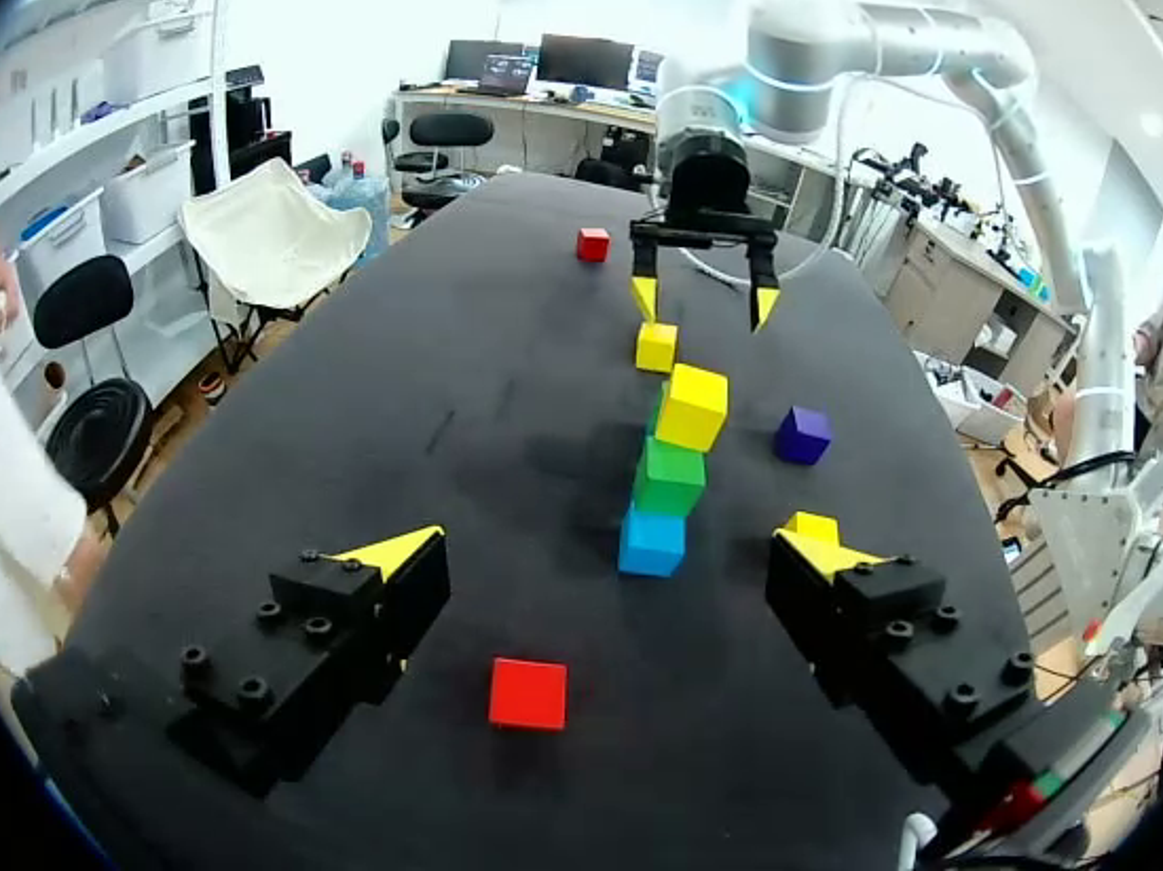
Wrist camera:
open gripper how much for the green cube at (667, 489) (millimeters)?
35 mm
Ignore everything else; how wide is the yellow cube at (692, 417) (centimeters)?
3 cm
